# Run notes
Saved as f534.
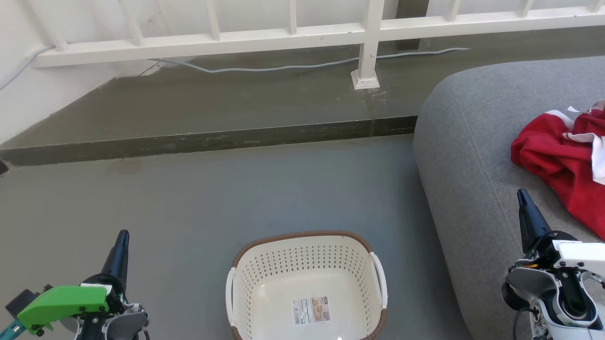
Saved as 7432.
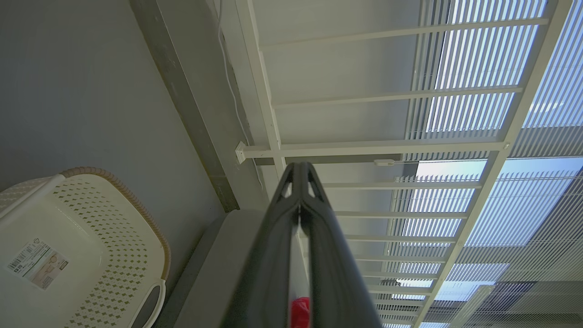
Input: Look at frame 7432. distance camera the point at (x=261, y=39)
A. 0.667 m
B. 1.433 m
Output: A
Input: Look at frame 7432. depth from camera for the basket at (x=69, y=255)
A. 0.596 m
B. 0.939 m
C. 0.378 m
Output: C
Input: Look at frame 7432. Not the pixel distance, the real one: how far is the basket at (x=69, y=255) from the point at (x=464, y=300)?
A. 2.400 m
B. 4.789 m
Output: A
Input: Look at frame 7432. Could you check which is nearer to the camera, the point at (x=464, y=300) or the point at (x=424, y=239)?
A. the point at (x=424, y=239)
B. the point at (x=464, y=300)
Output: A
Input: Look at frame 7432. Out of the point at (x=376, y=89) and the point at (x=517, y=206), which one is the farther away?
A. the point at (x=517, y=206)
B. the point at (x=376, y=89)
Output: A
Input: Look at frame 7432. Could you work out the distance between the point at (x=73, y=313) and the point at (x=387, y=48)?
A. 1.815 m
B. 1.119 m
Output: B
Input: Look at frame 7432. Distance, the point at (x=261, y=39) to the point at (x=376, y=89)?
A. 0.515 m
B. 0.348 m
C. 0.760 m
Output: A
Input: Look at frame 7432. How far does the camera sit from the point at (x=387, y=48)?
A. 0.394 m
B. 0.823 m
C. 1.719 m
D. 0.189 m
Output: B
